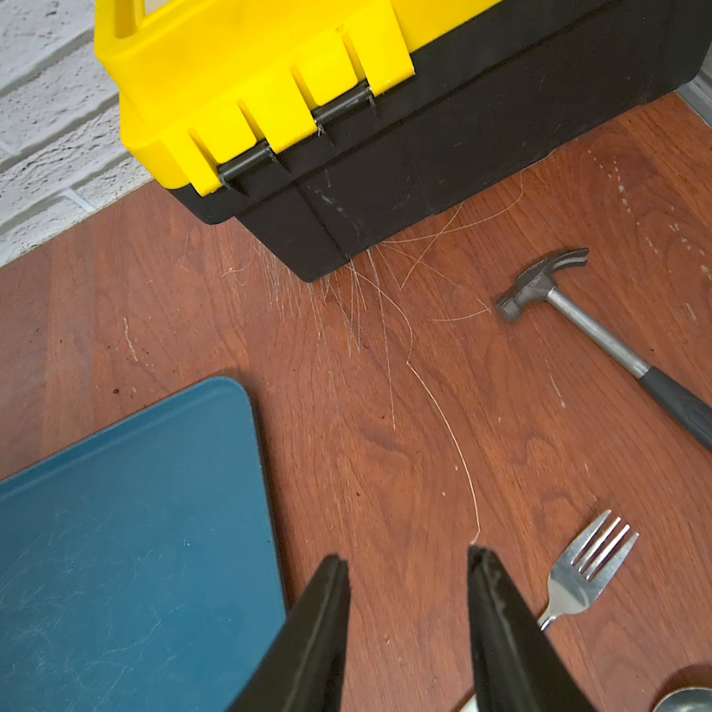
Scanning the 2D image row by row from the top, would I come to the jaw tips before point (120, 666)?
Yes
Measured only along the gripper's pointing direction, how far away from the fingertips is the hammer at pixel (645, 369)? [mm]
135 millimeters
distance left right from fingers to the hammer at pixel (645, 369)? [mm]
Right 130 millimeters
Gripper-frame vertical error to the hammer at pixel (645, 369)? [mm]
Down 22 millimeters
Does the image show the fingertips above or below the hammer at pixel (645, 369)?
Below
